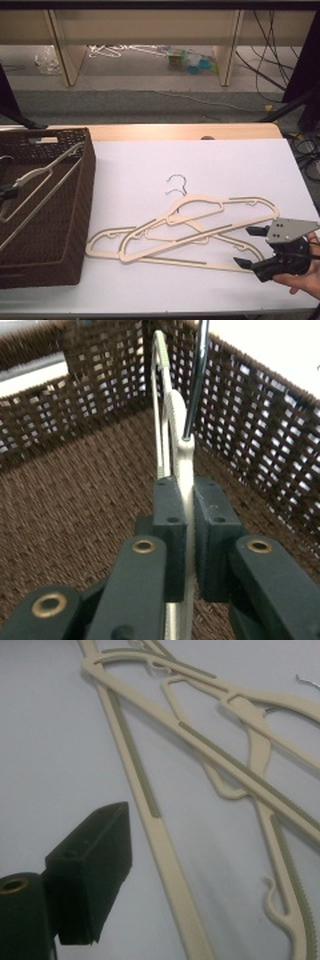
Now find how far the surface at <51, 847> is from the surface at <302, 736>. [cm] Round it. 22
Now find how far the surface at <193, 722> is from the surface at <302, 883>. [cm] Round it. 16
Now find how far the surface at <26, 672> is from the surface at <232, 868>. [cm] Round it. 28
